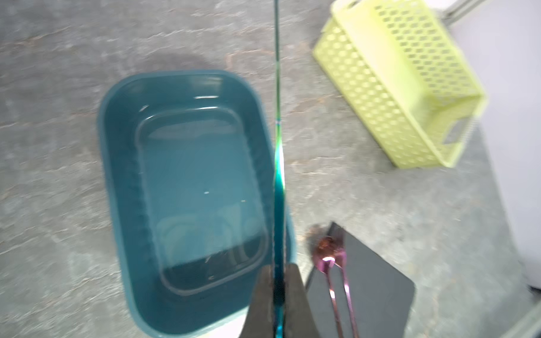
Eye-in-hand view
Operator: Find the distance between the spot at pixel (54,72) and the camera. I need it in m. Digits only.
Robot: 0.24
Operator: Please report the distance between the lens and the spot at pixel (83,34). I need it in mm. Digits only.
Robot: 252
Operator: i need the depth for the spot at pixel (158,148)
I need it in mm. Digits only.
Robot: 255
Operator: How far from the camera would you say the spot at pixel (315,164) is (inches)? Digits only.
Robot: 13
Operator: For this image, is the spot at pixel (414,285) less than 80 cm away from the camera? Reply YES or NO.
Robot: YES
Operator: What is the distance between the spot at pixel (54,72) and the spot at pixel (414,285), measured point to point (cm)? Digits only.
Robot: 60
